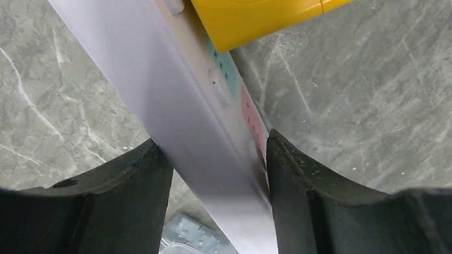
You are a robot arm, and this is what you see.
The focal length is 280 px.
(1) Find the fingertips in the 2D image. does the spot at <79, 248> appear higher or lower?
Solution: Lower.
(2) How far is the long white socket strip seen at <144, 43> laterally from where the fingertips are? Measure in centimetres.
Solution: Left 2.2 centimetres.
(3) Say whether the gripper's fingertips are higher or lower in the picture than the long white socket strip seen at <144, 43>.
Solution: Lower.
